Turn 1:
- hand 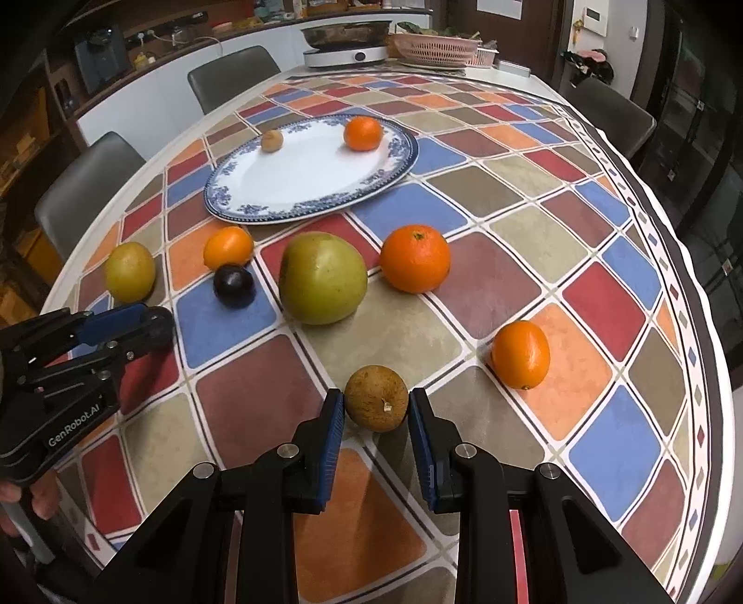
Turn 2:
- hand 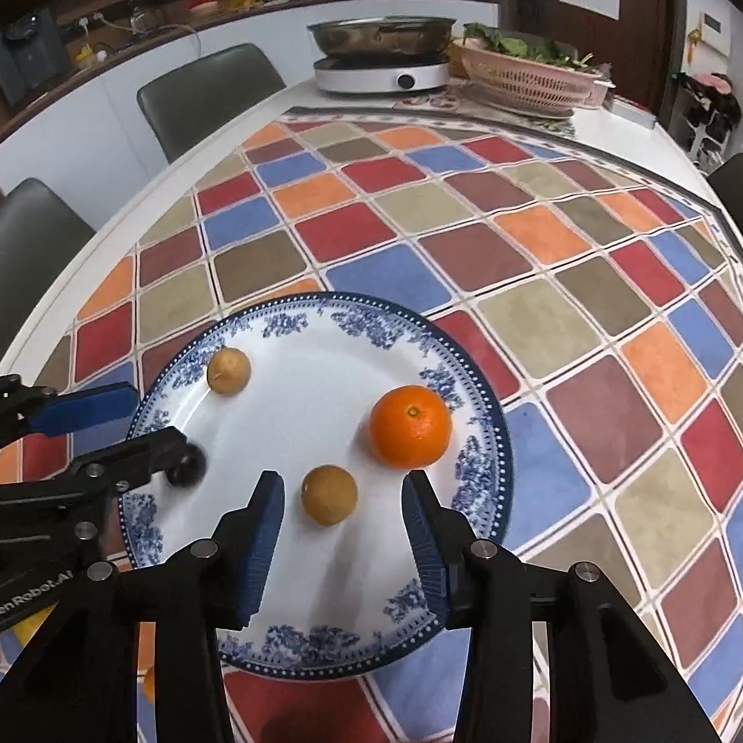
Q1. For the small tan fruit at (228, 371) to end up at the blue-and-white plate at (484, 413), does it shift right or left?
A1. Right.

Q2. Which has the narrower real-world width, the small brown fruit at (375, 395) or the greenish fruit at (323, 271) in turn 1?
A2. The small brown fruit.

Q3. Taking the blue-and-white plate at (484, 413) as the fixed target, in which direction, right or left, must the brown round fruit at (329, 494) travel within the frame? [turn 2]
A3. Right.

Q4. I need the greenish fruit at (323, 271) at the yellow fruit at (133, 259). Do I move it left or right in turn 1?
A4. Left.

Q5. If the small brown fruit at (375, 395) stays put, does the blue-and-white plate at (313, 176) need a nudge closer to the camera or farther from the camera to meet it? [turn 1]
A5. Closer.

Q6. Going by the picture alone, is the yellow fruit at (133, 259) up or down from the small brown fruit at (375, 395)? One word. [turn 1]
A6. Up.

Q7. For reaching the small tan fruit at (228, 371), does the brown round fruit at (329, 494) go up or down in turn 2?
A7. Up.

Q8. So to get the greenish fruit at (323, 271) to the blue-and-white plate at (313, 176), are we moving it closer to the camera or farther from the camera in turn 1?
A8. Farther.

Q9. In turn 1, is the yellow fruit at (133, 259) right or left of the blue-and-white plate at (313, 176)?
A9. Left.

